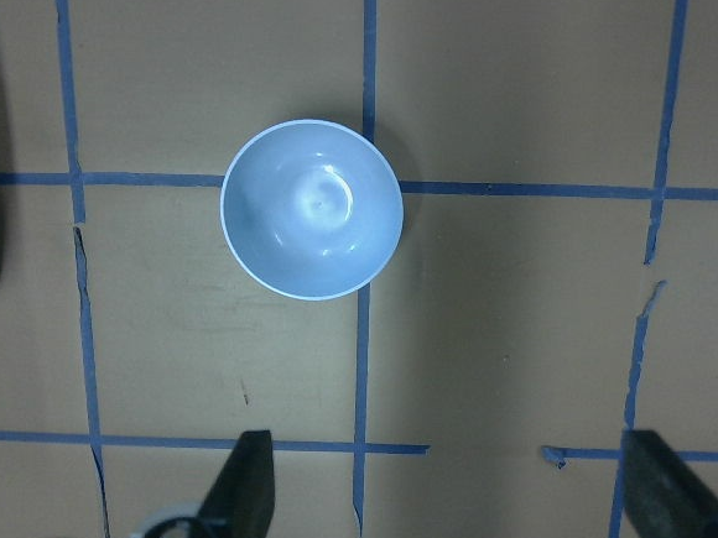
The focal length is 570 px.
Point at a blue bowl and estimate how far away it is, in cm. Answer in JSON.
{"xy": [312, 212], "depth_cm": 47.9}
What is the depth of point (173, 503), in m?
0.55
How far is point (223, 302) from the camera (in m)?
0.50
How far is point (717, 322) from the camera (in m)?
0.50
